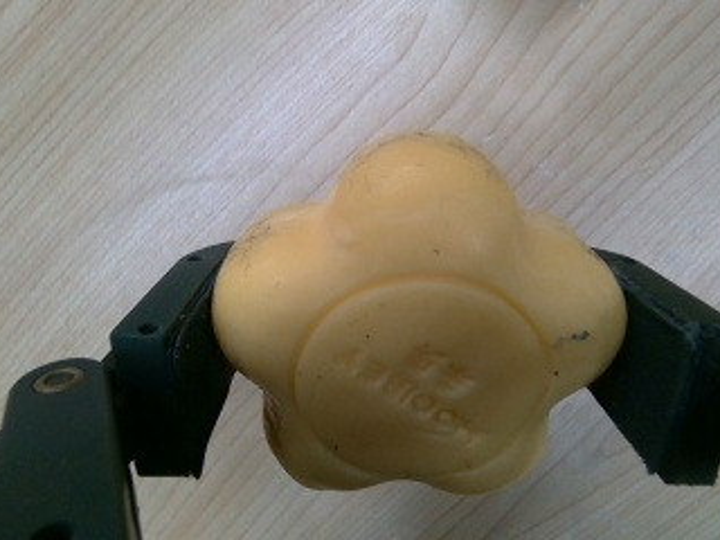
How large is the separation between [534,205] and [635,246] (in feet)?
0.104

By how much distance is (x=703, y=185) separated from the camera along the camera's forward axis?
136 mm

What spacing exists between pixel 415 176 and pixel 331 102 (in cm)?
8.7

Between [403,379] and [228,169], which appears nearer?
[403,379]

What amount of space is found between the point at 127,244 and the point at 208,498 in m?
0.085

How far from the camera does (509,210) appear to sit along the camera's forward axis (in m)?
0.060

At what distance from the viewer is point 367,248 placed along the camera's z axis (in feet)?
0.186

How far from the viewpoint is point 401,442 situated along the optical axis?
6.6 cm

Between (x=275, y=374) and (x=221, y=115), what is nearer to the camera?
(x=275, y=374)

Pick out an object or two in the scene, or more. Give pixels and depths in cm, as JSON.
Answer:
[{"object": "yellow flower-shaped soap bar", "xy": [417, 322], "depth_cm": 5.8}]

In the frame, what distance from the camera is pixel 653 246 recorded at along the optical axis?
0.140m

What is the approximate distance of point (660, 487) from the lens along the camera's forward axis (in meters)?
0.152

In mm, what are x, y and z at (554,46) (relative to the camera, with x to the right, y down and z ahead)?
(52, -60, 131)

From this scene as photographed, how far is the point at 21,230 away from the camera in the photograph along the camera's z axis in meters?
0.144

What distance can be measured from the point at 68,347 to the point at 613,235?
0.546 feet

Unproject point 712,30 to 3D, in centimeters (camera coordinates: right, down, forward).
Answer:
(9.3, -6.4, 13.0)

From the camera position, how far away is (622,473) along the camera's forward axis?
0.497ft
